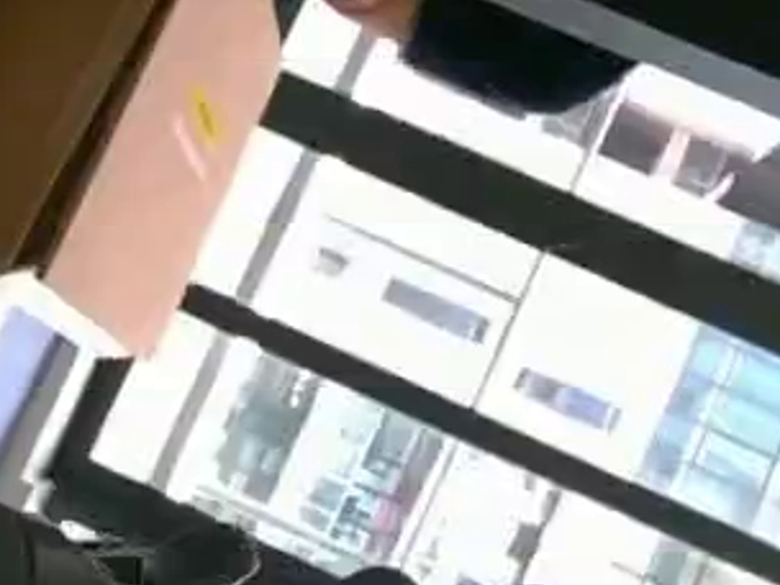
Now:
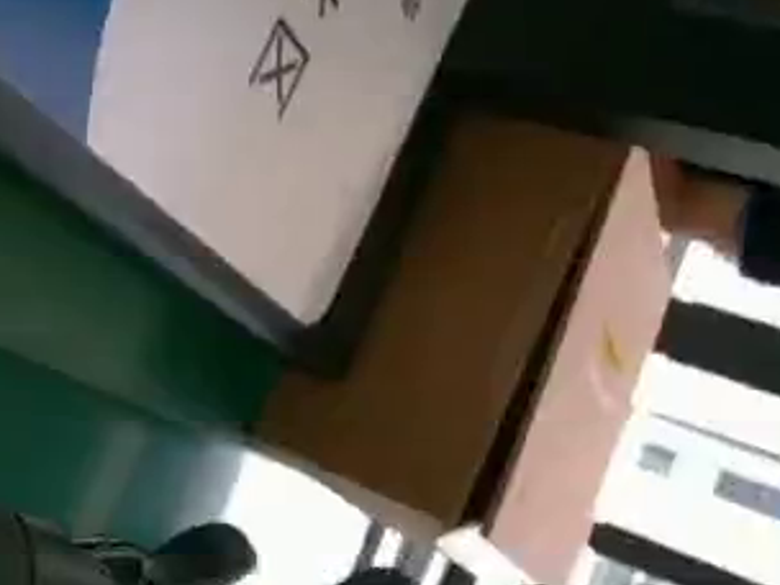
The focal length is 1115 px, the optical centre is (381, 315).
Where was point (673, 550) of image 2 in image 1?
[329, 345]
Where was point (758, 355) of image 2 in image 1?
[432, 169]
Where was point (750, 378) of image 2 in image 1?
[423, 191]
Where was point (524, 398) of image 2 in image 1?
[94, 147]
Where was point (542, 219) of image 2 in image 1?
out of view
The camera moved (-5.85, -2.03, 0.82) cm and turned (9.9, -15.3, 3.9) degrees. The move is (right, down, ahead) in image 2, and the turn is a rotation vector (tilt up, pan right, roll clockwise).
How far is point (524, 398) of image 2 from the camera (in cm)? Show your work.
Match in image 1: (94, 147)
Lens distortion: small
Without the rotation = (94, 147) rotated by (-9.9, 15.3, -3.9) degrees = (396, 353)
Parallax in x = 396 - 524 = -128 px
Pixels from centre = 396 - 381 = 15 px
Depth = (focal length * move right - pixels from centre * move ahead) / parallax = (1115 * (-5.85) - 15 * 0.82) / (-128) = (-6522.75 - 12.3) / (-128) = -6535.05 / (-128) = 51.1 cm
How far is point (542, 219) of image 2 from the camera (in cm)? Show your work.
Match in image 1: out of view, so can't triangulate
Depth by eye: about 52.0 cm
